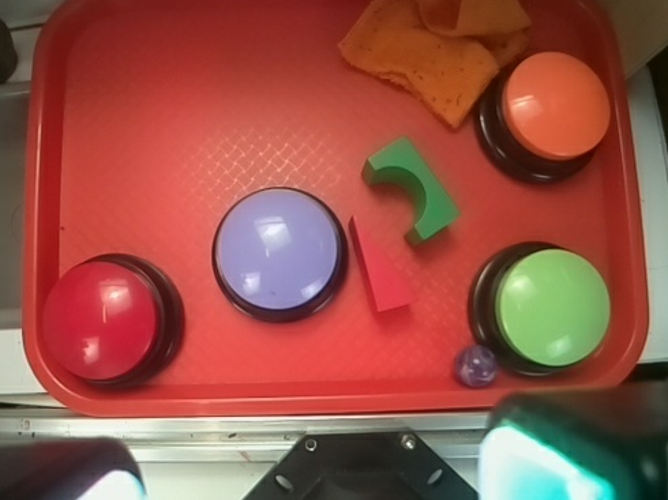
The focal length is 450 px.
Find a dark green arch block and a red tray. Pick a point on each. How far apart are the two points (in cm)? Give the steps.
Dark green arch block: at (413, 190), depth ≈ 28.8 cm
Red tray: at (180, 108), depth ≈ 30.5 cm
Offset in the image plane ≈ 16.8 cm
Depth offset = 30.5 - 28.8 = 1.7 cm
Straight-line distance = √(offset in the image plane² + depth offset²) = √(16.8² + 1.7²) = 16.9 cm
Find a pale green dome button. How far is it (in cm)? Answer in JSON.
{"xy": [554, 307], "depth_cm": 26.4}
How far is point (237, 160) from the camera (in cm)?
30.3
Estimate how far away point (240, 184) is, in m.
0.302
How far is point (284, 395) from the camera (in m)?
0.290
